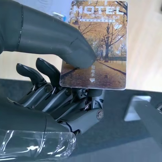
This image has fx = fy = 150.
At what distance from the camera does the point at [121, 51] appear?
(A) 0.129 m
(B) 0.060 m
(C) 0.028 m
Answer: A
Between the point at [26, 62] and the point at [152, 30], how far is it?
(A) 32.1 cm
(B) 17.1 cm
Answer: A
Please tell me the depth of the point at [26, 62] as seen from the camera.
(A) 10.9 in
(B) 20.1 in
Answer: A
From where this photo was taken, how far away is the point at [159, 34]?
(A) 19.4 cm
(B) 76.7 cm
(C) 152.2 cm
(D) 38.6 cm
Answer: D
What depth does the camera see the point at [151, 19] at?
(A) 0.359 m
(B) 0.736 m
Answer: A
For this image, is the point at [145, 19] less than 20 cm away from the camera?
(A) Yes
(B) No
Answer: B
